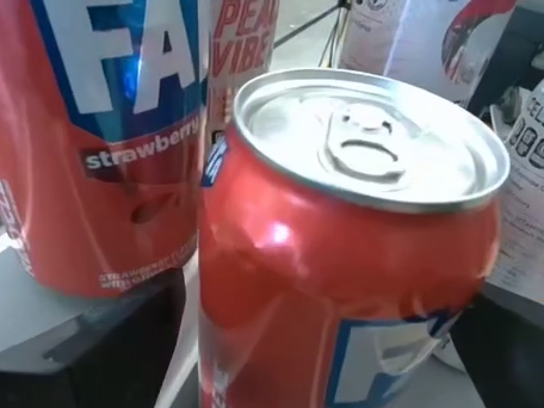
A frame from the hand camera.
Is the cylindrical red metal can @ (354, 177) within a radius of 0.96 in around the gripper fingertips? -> No
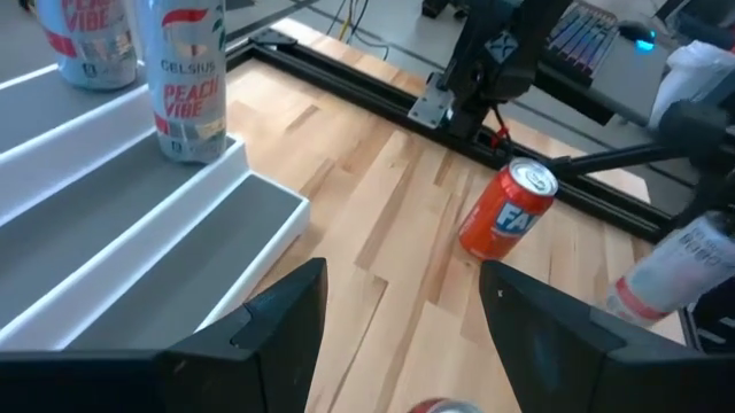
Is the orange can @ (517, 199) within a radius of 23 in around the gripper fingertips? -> Yes
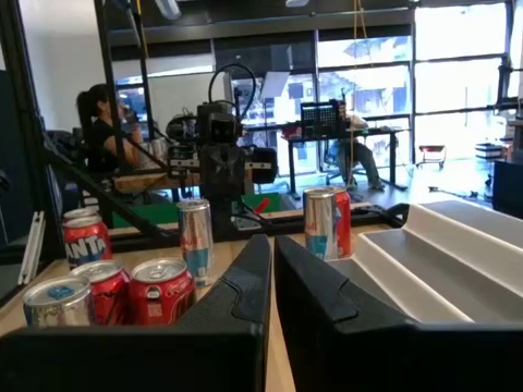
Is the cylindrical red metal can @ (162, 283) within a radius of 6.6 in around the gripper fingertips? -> No
